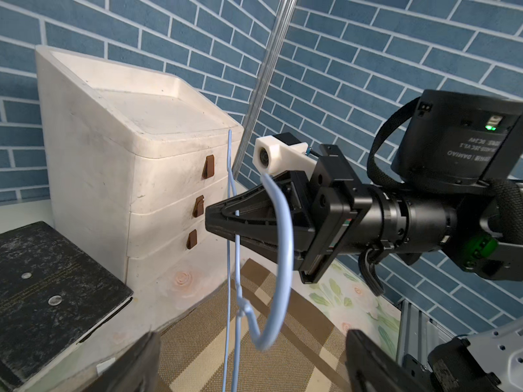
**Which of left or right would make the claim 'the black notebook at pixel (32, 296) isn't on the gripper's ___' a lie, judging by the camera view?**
left

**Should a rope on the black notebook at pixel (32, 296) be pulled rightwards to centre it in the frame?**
yes

